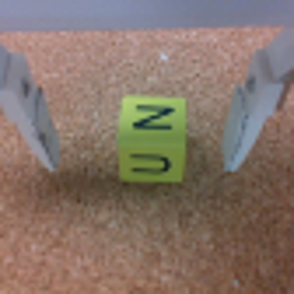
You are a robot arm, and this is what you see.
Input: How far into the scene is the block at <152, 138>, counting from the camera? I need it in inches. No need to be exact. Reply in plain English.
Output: 7 inches or so.
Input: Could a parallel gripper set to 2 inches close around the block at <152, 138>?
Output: yes
